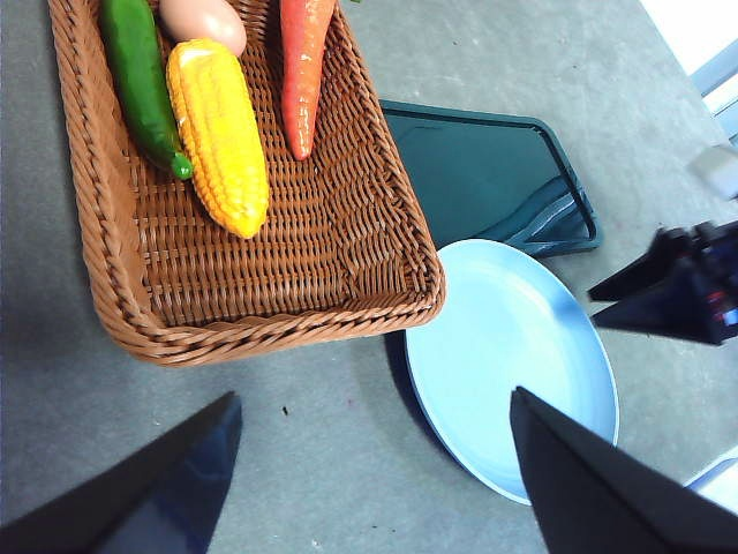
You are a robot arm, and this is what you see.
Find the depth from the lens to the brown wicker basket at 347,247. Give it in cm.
36.5 centimeters
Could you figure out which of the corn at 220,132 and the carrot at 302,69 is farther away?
The carrot
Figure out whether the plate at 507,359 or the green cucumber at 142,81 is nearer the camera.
The green cucumber
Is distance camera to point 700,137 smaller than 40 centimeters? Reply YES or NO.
NO
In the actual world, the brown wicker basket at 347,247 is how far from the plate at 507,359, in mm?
161 millimeters
